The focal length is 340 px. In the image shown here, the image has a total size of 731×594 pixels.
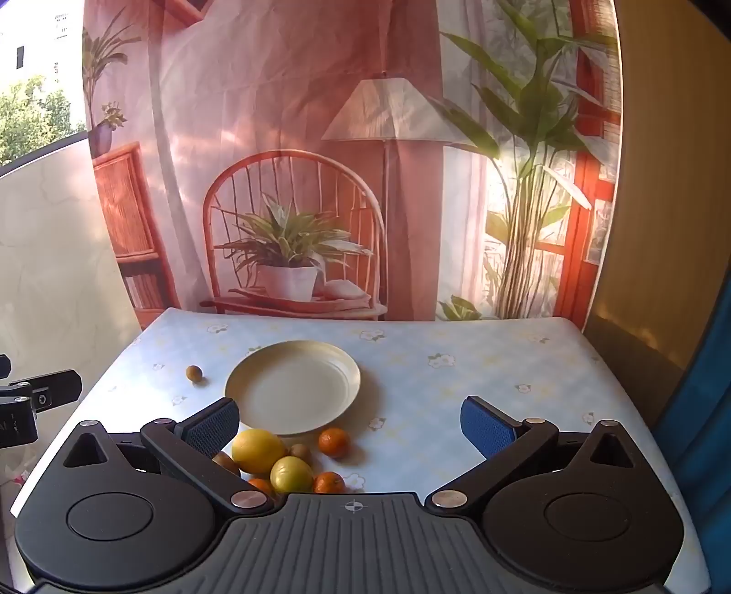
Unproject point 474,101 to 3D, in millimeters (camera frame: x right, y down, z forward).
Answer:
(226, -398, 498)

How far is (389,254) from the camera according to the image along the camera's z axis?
0.69 meters

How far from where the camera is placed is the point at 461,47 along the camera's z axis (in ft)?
1.44

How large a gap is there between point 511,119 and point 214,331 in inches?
28.06

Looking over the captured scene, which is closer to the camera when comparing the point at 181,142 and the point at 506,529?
the point at 506,529

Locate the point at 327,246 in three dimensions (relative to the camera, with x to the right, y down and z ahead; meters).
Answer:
(-0.045, -0.153, 0.691)

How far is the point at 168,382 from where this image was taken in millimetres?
522

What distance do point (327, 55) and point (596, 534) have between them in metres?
0.68

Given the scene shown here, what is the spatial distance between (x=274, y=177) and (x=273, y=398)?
423mm

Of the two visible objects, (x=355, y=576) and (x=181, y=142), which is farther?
(x=181, y=142)

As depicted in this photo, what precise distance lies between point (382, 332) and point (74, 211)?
3.274ft

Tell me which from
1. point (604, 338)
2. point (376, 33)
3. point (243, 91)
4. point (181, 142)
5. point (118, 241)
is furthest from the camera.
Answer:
point (118, 241)

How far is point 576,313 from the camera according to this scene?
68.5 cm

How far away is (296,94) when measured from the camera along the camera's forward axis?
527 mm

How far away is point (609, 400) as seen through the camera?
40.8 centimetres

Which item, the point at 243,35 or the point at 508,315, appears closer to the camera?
the point at 243,35

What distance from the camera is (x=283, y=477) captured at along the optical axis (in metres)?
0.33

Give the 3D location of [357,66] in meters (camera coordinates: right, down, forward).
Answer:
(0.014, -0.453, 0.486)

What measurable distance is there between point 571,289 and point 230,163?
78.9 centimetres

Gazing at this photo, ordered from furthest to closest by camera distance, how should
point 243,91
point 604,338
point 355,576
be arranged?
point 604,338, point 243,91, point 355,576

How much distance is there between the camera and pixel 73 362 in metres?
0.91

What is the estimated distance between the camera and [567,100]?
0.45 meters

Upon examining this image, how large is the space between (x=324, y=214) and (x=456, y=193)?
0.26 meters
